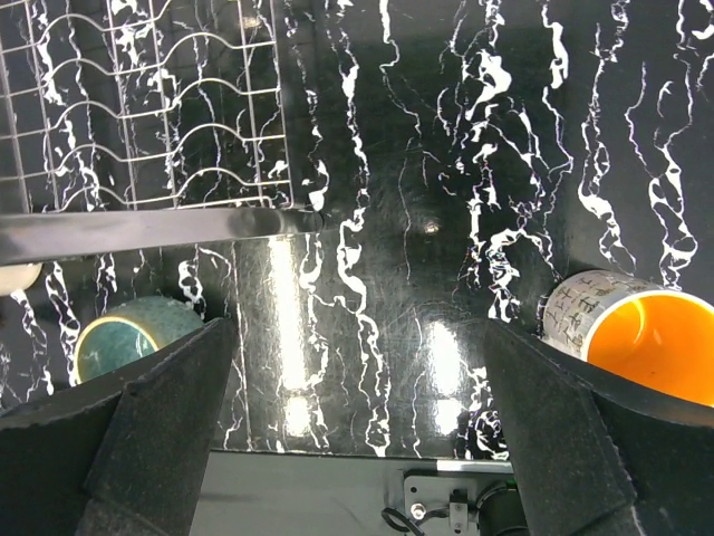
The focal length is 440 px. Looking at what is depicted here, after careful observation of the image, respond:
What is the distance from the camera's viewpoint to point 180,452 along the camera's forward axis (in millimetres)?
106

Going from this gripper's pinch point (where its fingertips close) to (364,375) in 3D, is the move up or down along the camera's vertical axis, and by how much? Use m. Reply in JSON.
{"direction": "down", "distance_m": 0.080}

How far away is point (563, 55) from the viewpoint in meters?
0.359

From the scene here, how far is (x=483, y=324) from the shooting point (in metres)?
0.397

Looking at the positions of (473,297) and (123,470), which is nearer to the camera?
(123,470)

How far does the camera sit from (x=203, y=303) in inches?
17.57

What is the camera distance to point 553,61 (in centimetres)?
36.1

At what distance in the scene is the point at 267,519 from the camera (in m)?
0.458

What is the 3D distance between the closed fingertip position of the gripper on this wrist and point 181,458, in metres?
0.066

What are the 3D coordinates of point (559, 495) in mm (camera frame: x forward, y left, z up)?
(93, -43, -48)

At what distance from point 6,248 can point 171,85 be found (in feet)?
1.025

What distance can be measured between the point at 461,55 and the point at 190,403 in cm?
36.6

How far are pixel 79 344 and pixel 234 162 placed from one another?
8.45 inches

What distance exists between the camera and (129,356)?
1.455 feet

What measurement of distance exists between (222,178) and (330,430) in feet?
0.891

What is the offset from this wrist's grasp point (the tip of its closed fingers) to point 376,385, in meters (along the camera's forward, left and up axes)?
(0.273, -0.016, -0.090)

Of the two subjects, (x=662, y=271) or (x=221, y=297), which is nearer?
(x=662, y=271)

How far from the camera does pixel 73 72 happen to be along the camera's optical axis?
444 millimetres

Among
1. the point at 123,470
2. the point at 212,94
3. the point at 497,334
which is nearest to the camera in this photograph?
the point at 123,470

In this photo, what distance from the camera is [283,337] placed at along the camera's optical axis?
0.434m

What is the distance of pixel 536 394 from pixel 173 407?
0.284ft

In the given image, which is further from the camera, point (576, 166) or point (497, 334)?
point (576, 166)

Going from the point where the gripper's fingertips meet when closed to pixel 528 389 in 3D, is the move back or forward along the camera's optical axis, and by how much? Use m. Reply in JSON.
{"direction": "back", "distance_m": 0.040}

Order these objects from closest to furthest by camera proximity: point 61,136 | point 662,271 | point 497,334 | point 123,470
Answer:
point 123,470, point 497,334, point 662,271, point 61,136

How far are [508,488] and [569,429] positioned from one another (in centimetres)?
36.1

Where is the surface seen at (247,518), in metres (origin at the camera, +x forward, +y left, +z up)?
(0.463, 0.122, -0.262)

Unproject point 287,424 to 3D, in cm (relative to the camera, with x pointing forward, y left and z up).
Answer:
(44.5, 7.6, -15.5)
